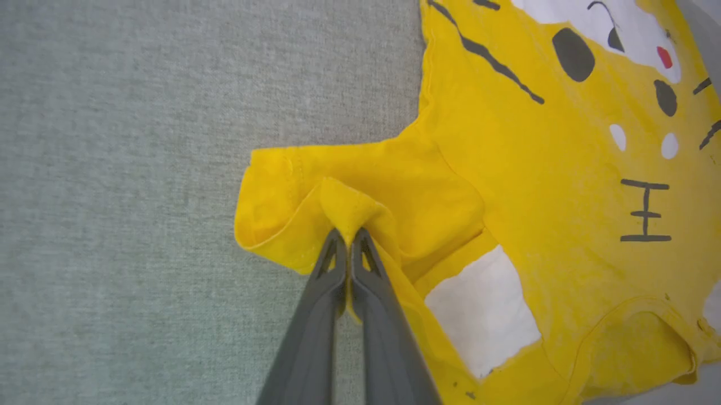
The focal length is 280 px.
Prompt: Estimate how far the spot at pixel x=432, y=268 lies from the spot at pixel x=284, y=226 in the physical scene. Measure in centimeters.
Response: 6.6 cm.

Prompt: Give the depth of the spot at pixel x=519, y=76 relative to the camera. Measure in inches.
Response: 6.2 in.

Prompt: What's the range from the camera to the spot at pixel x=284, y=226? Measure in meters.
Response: 0.103 m.

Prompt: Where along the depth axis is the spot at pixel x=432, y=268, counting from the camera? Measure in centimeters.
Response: 12.3 cm.

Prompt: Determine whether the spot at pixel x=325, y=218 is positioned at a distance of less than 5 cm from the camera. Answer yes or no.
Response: No.

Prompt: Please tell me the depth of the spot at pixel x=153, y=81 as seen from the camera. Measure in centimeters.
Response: 10.4 cm.

